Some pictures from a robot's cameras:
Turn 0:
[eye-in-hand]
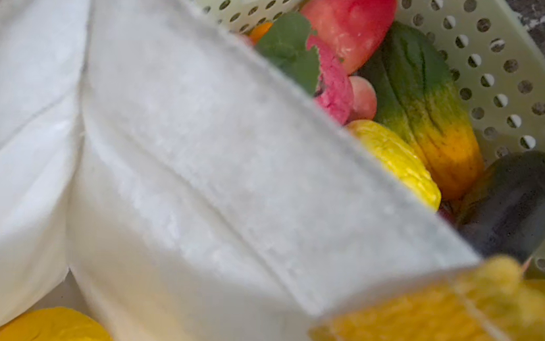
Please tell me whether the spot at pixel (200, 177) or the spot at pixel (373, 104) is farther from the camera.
That would be the spot at pixel (373, 104).
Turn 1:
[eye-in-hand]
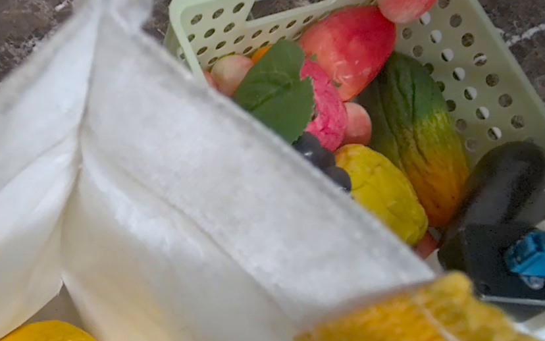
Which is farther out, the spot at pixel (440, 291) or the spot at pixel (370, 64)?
The spot at pixel (370, 64) is further away.
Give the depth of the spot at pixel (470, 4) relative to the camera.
Somewhere near 0.35 metres.
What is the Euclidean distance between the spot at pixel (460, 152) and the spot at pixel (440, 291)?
Estimated: 0.29 metres.
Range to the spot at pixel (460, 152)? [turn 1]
The camera is 0.35 metres from the spot at pixel (460, 152).
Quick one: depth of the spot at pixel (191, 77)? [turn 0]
Depth: 0.06 metres.
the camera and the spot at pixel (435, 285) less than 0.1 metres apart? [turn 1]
yes
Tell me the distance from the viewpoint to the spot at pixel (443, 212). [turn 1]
It's roughly 0.34 metres from the lens.
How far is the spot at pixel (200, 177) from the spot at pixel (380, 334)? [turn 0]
That's roughly 0.04 metres.
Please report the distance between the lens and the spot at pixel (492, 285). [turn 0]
The depth is 0.07 metres.
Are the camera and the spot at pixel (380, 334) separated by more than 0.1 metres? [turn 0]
no
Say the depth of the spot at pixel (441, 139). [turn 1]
Approximately 0.35 metres.
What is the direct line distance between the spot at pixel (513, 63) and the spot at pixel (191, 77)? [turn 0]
Around 0.33 metres, point to point.
